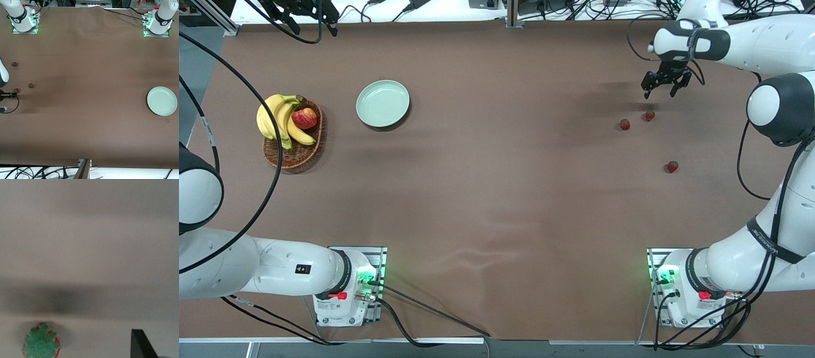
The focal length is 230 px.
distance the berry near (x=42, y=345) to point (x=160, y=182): 0.16 meters
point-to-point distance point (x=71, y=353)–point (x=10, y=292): 0.08 meters
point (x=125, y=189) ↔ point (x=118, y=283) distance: 0.07 meters
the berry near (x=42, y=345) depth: 0.20 meters
